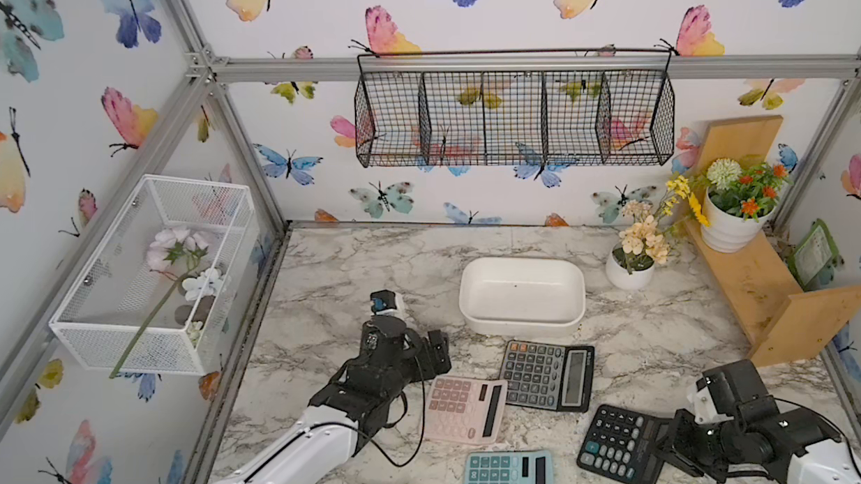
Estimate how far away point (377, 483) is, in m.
0.862
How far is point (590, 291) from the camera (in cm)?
111.9
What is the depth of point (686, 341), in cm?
104.2
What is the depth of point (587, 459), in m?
0.870
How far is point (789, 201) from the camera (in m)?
1.193
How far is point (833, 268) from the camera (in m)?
1.080
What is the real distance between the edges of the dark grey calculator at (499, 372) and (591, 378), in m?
0.170
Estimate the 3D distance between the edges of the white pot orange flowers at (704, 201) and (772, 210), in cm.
12.2
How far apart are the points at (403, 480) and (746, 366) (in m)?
0.560
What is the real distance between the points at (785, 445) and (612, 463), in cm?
32.9
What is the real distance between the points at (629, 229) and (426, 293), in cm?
43.7
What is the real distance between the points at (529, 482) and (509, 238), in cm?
56.3
